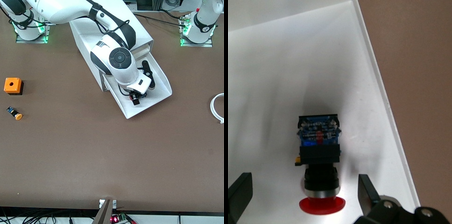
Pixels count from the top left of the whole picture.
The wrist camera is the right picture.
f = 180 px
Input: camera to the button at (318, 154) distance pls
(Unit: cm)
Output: 14.7 cm
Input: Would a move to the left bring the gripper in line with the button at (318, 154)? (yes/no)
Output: no
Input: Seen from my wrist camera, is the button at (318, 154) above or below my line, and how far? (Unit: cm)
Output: up 2.8 cm
